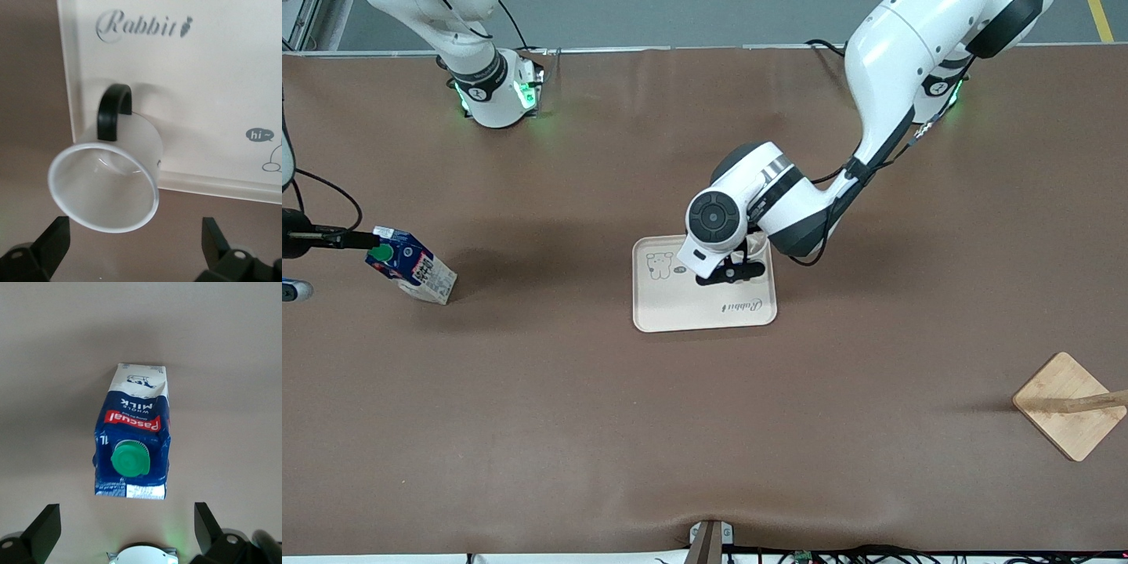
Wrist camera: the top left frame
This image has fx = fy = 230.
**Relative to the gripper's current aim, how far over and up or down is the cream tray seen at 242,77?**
Right 96 mm / up 119 mm.

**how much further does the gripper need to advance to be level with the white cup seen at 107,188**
~79 mm.

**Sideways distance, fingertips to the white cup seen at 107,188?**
Left 35 mm.

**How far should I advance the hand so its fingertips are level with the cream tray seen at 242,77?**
~57 mm.

